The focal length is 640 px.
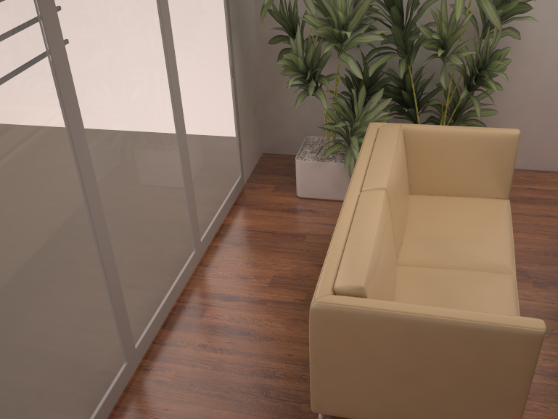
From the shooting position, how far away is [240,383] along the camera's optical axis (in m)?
3.21

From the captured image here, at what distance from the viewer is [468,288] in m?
3.12

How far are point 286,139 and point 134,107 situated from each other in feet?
7.91

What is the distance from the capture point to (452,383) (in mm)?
2521

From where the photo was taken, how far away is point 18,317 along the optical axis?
2.29m

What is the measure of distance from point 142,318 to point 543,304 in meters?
2.23

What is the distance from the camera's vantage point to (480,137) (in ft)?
12.4

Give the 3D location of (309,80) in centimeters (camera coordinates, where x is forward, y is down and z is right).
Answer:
(430, -85, 20)

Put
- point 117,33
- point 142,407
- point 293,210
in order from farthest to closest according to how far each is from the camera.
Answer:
point 293,210, point 142,407, point 117,33

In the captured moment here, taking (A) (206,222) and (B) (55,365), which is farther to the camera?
(A) (206,222)

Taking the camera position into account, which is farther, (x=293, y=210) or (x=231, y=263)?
(x=293, y=210)

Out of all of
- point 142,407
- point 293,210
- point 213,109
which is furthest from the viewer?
point 293,210

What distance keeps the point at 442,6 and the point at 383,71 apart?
45.0 inches

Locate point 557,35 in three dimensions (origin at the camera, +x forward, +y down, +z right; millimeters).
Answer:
(4496, -1162, 1875)

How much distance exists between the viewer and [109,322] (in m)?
2.99

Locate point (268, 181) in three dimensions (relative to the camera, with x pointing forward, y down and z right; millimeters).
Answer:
(5057, -220, -81)

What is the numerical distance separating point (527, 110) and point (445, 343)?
2906 mm

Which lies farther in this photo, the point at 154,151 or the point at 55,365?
the point at 154,151

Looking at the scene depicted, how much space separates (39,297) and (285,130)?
127 inches

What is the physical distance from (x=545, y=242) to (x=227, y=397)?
233 cm

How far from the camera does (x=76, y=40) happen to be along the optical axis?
2559 mm

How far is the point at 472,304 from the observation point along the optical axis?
301cm

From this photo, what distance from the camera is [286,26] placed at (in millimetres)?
4381
